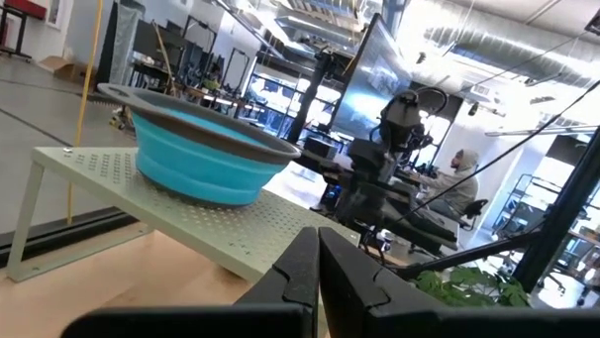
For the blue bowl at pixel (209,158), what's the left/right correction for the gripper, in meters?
0.079 m to the left
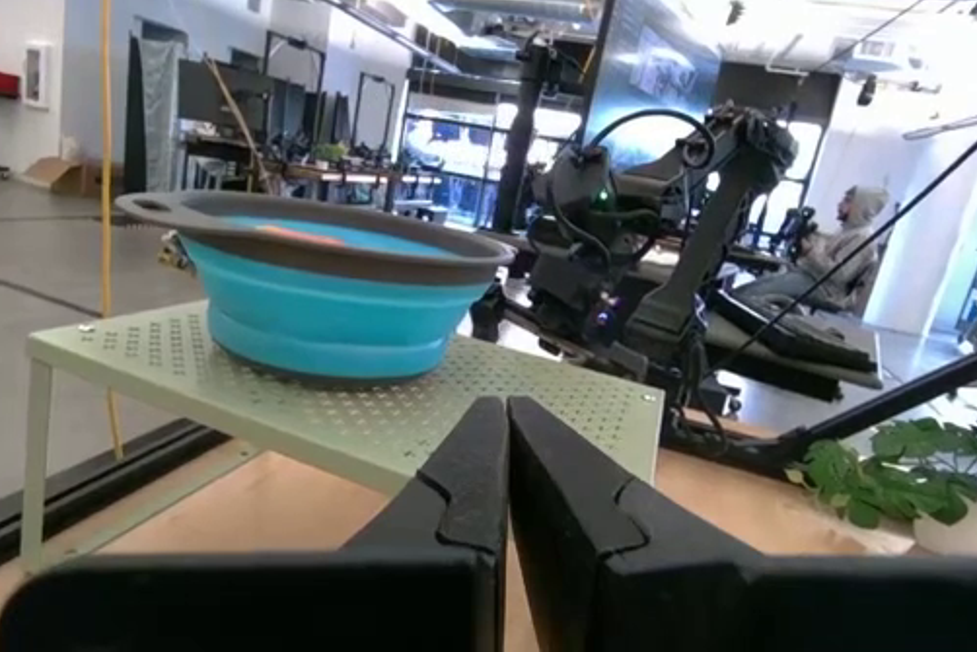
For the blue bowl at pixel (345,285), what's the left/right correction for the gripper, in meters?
0.056 m to the left
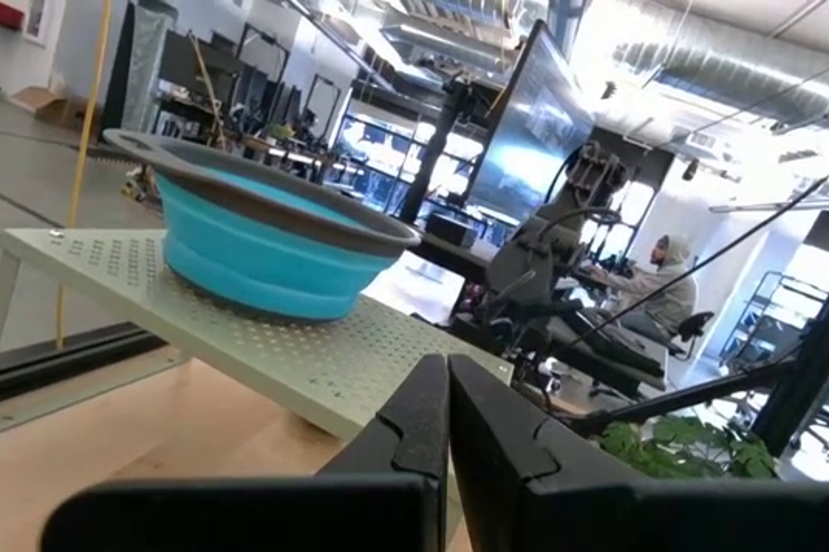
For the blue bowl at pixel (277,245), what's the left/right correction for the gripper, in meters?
0.079 m to the left
